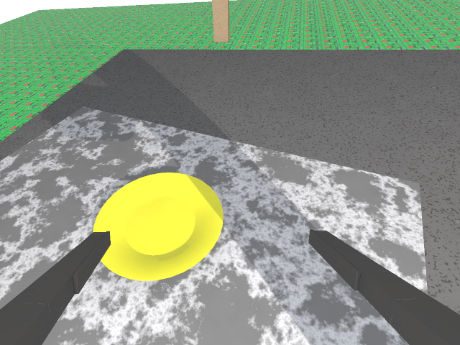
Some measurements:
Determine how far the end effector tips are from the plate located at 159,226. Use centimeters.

19.0 cm

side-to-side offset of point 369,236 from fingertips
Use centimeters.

18.5 cm right

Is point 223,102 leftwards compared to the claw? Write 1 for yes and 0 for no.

0

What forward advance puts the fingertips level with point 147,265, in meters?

0.122 m

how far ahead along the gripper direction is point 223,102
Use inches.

16.6 in

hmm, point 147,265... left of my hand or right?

left

